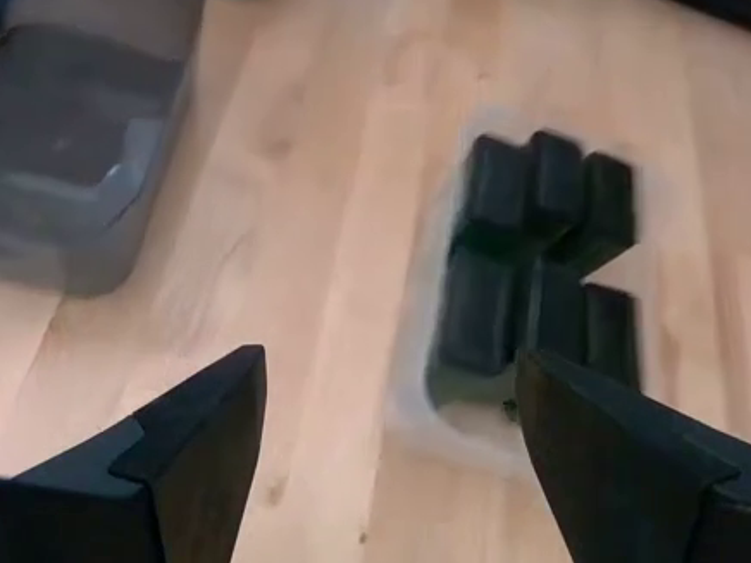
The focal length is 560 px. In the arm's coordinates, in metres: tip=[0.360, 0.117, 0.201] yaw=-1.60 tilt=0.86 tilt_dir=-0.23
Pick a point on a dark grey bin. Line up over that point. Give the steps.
Dark grey bin: at (45, 136)
Where the gripper would land: (271, 499)
Error right in the image: about -0.151 m
Error up in the image: about 0.198 m
Image right, in the arm's axes = (cos(yaw), sin(yaw)) = (cos(-1.60), sin(-1.60)) = (-0.029, -1.000)
Image up, in the arm's axes = (-sin(yaw), cos(yaw)) = (1.000, -0.029)
Move = error right * image right + error up * image up = -0.151 * (-0.029, -1.000) + 0.198 * (1.000, -0.029) = (0.202, 0.145) m
Target = tip + move = (0.360, 0.117) + (0.202, 0.145) = (0.562, 0.262) m
Length of the move = sqrt(0.202^2 + 0.145^2) = 0.249 m
Lined up before the move (within 0.02 m)? 0.249 >= 0.02, so no
